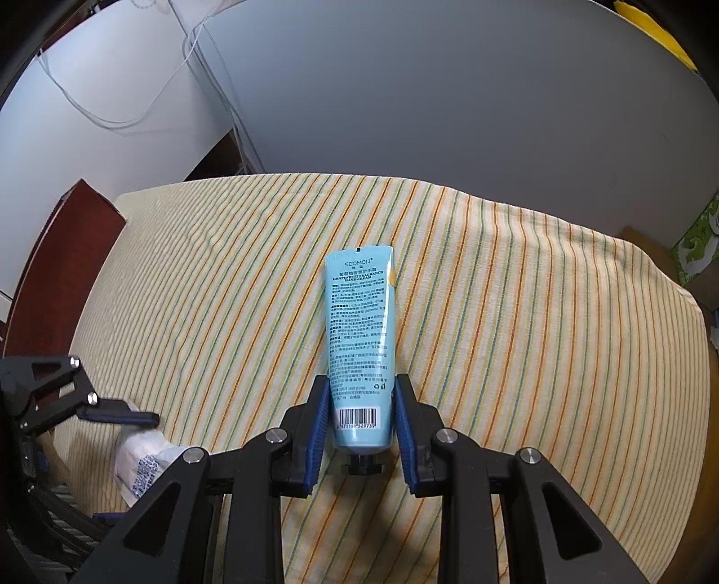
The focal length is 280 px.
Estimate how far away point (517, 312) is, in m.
0.127
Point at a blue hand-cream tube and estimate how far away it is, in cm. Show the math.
Position in the image: (360, 274)
Edge pixels: (328, 350), (394, 350)
Size in pixels = 394 - 328 = 66 px
Actual size ≈ 2.8 cm
Distance from the camera = focal length · actual size / size in pixels = 280 · 2.8 / 66 = 11.9 cm
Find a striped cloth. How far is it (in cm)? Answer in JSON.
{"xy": [540, 331], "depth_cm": 12.0}
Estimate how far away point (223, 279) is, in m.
0.169
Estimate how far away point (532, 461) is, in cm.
5.7
